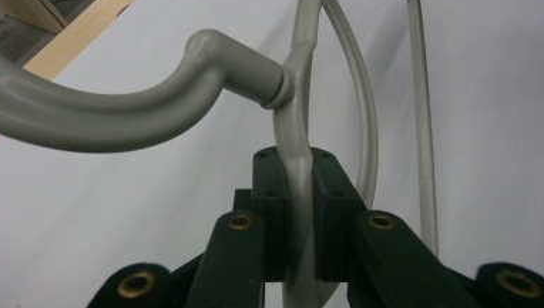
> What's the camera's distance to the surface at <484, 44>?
27.3 cm.
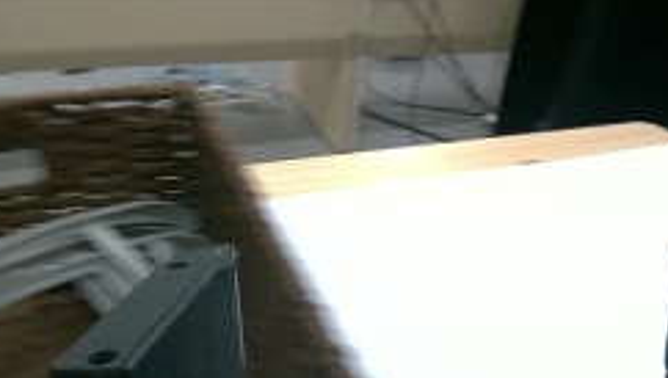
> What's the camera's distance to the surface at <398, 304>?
39.3 cm.
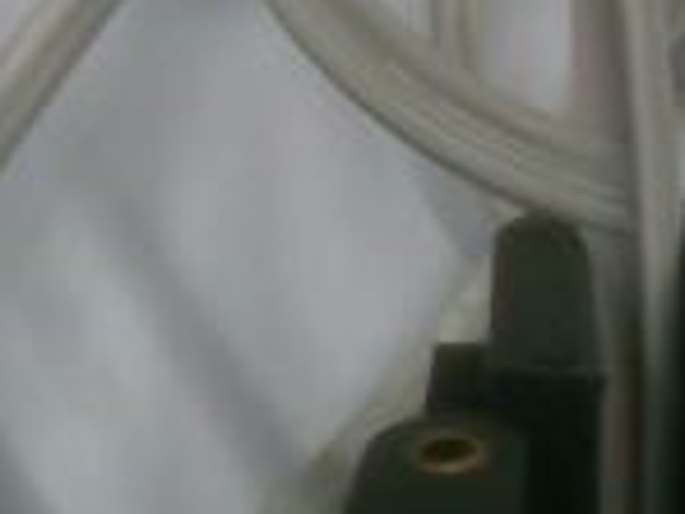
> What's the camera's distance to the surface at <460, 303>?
18.3 cm.
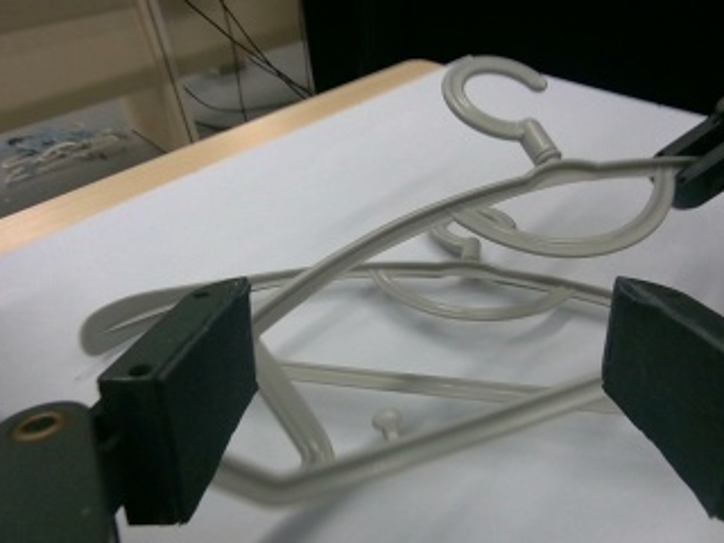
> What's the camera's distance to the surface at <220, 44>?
162.6 cm.
